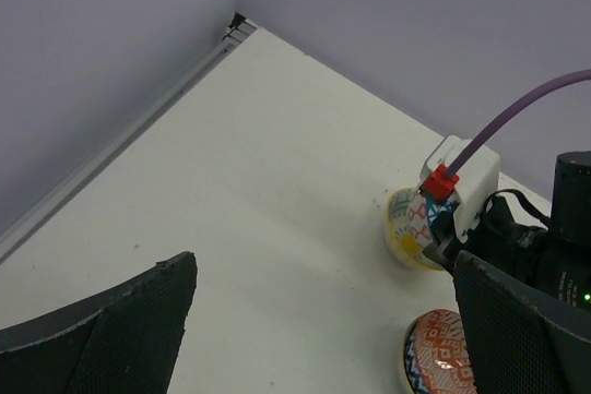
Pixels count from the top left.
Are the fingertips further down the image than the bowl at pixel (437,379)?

No

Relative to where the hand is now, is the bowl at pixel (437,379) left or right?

Right

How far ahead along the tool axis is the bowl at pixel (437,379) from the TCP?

0.067m

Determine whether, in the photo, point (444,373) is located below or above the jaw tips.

Below

